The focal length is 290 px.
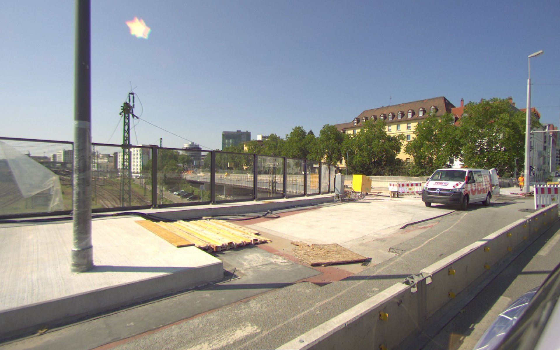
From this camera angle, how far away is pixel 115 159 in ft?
26.7

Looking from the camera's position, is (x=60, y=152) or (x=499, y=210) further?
(x=499, y=210)

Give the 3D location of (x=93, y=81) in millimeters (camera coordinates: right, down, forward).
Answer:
(-2415, -1141, 3823)

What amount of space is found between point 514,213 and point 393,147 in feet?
219

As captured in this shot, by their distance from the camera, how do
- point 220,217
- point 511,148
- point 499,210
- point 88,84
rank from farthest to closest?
1. point 511,148
2. point 499,210
3. point 220,217
4. point 88,84

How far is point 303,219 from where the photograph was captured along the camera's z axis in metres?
9.19

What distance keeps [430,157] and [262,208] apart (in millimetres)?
68190

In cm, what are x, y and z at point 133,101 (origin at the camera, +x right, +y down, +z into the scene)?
(-914, -430, 1857)

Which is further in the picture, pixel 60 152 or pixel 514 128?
pixel 514 128

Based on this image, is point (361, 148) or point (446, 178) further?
point (361, 148)

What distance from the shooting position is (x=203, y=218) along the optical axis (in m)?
8.59

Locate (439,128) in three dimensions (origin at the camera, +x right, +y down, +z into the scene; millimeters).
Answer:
(35009, -8882, 62210)

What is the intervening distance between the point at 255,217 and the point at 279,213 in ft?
3.86

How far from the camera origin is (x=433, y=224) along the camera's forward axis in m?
9.26

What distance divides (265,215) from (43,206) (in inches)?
3353

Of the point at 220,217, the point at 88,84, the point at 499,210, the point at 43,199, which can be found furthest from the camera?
the point at 43,199

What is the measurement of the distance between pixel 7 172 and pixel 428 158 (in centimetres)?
7478

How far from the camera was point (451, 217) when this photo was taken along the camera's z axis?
1014 centimetres

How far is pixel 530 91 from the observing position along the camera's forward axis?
25.7 m

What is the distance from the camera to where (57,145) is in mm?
7276

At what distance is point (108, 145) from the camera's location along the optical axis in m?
8.04

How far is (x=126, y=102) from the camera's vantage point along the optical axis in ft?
62.4

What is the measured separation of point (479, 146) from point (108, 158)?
71.8 metres
